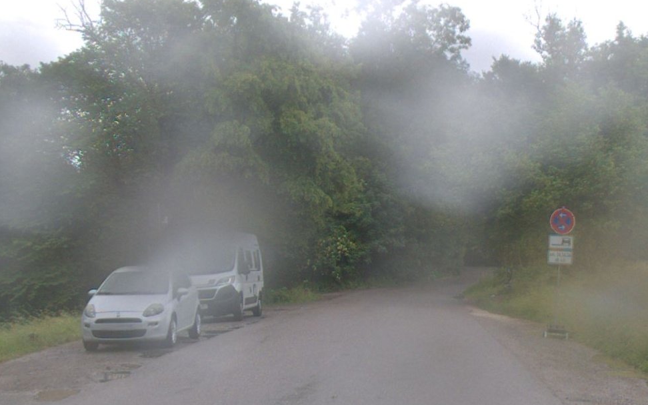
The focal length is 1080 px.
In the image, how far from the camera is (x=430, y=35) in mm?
73965

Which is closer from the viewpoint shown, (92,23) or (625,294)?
(625,294)

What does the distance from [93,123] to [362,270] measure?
907 inches

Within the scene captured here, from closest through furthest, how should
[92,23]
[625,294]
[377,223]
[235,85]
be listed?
[625,294], [235,85], [92,23], [377,223]

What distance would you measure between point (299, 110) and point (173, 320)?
27.2m

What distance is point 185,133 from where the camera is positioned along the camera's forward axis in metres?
51.6

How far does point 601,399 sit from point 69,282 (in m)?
39.4

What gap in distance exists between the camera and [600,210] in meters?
38.2

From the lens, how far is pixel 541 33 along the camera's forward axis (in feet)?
221

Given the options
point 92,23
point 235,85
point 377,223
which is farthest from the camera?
point 377,223

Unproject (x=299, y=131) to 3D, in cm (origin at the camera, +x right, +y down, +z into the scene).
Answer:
(-107, -289, 4648)

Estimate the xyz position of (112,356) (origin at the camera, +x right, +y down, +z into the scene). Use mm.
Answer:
(-3792, 2631, 19424)

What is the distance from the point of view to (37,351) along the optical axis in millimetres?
19952

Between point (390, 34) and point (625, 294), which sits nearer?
point (625, 294)

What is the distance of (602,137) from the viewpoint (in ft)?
122

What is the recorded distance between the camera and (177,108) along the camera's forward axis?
47.9 meters

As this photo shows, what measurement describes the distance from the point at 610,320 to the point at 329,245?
41390 mm

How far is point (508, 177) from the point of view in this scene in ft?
127

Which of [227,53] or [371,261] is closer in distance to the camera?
[227,53]

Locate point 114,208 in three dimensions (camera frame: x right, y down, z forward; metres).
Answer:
(-9.25, 0.28, 48.23)

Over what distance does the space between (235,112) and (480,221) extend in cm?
1348

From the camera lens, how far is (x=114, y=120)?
4758cm

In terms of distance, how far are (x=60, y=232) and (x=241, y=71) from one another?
10922 millimetres
